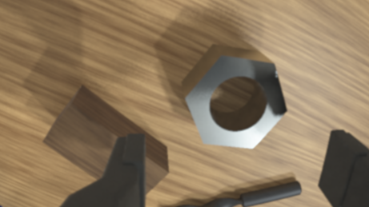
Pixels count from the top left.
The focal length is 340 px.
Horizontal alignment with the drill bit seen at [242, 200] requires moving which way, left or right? I'm going with right.
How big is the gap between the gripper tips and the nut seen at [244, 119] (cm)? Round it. Around 3cm, I'd say.
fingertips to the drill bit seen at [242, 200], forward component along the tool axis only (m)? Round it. 0.04m forward.
